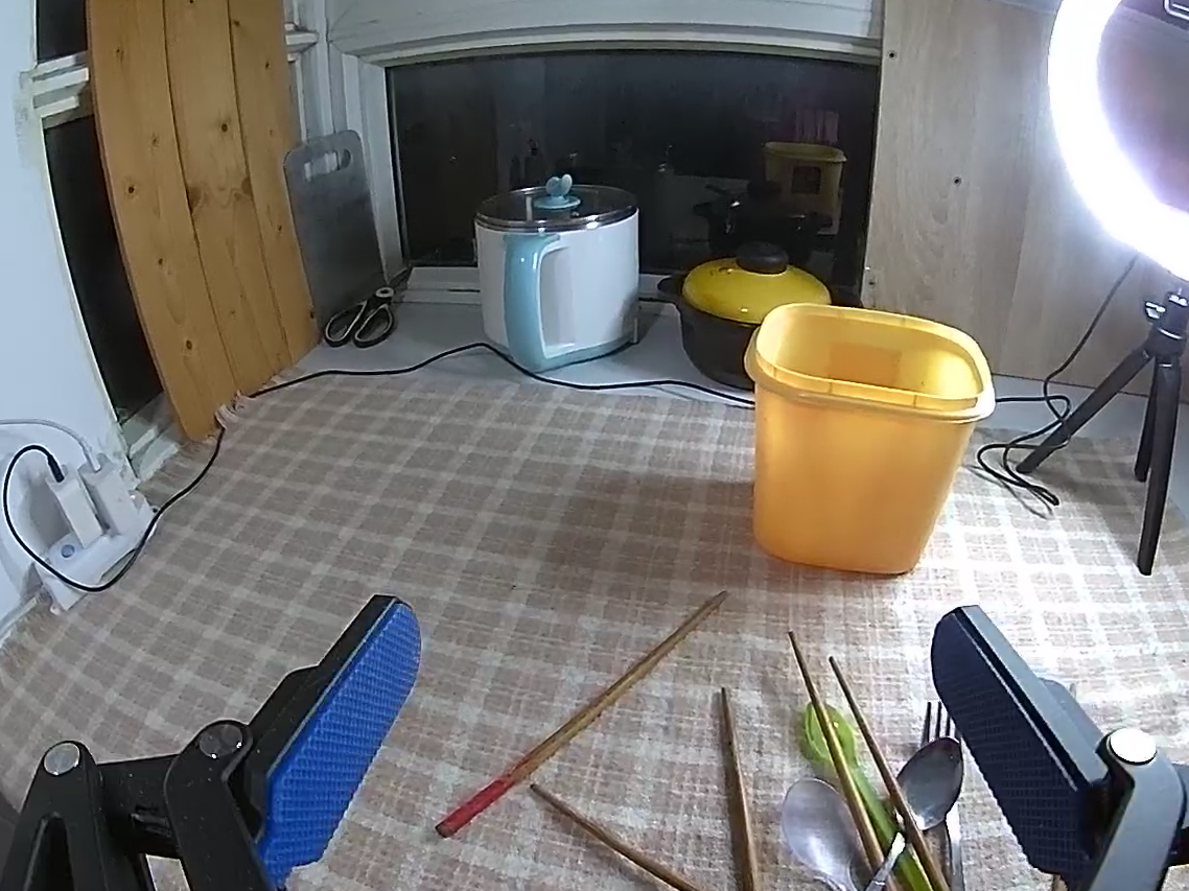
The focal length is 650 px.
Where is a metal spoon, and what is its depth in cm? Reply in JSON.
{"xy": [928, 779], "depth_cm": 26.4}
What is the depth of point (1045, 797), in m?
0.064
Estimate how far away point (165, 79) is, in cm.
37.8
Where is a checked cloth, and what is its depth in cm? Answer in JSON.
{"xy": [511, 518], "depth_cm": 44.2}
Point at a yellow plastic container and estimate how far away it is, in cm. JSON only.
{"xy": [860, 447], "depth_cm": 34.1}
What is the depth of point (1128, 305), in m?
0.587
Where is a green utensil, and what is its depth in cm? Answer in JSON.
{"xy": [922, 887], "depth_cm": 22.0}
